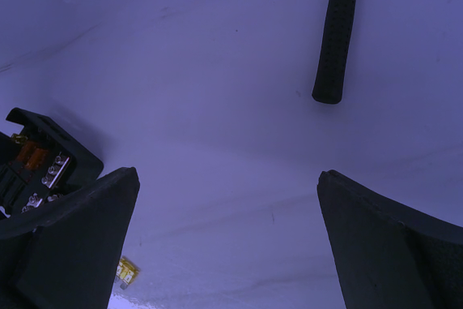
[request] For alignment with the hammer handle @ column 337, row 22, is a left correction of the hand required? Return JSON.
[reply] {"value": false}
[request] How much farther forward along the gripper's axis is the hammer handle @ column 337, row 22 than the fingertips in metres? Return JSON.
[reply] {"value_m": 0.129}
